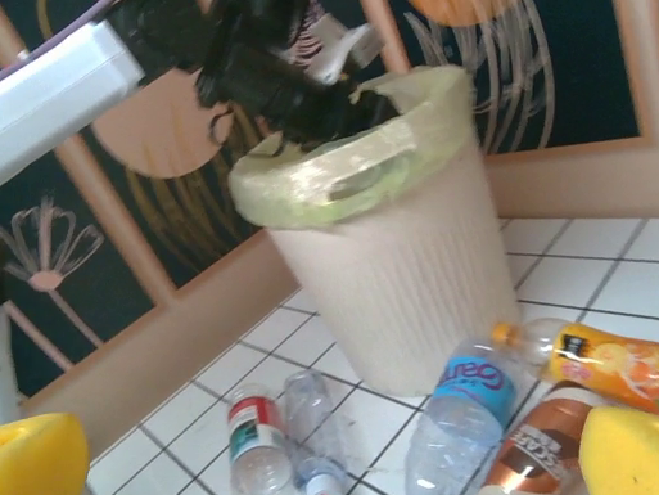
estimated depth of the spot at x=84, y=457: 4 inches
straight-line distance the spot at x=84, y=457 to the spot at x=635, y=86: 28 inches
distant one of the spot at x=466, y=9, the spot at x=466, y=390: the spot at x=466, y=9
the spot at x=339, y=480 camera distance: 19 inches
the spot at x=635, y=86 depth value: 24 inches
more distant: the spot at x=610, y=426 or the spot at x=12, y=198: the spot at x=12, y=198
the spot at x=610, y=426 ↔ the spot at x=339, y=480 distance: 17 inches
